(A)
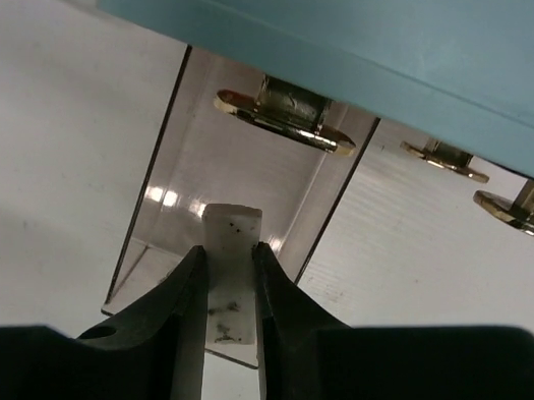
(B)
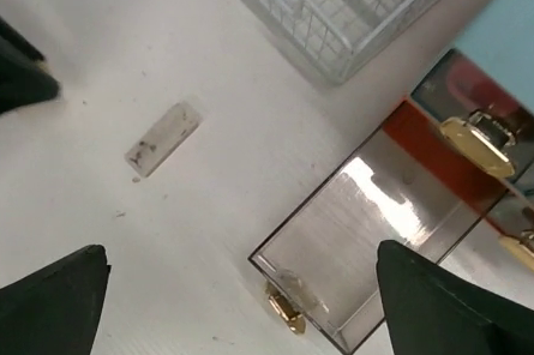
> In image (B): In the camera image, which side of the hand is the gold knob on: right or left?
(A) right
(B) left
A
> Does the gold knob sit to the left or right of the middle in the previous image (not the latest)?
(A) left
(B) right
B
